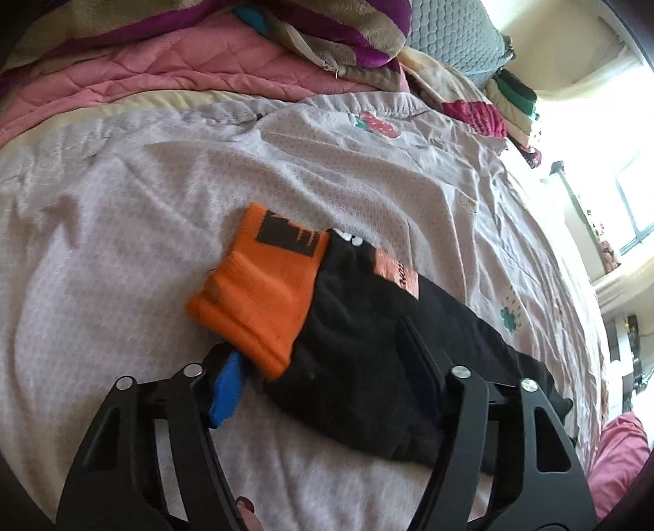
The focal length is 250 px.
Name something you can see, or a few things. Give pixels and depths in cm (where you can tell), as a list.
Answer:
- orange cuff (261, 286): 11.1 cm
- pink quilt (163, 69)

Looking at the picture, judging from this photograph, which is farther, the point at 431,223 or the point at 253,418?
the point at 431,223

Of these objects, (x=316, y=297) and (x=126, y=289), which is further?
(x=316, y=297)

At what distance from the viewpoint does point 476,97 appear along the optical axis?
0.560 m

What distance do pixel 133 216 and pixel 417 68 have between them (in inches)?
26.25

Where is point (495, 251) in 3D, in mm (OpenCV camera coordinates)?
(208, -11, 259)

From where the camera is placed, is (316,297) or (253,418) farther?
(316,297)

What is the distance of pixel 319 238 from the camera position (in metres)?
0.143

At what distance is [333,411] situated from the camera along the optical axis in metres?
0.100

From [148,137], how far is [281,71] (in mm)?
178

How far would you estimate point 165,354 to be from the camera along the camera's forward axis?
0.275ft

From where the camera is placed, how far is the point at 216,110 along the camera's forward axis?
176 millimetres

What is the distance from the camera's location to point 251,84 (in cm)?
21.0

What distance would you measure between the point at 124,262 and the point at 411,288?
0.169 m

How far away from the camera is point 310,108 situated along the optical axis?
0.204 meters

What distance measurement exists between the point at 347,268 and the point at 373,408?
7.9 cm

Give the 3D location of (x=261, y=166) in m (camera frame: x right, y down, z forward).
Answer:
(-0.038, -0.056, 0.139)

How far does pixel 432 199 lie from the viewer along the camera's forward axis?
20.6 cm
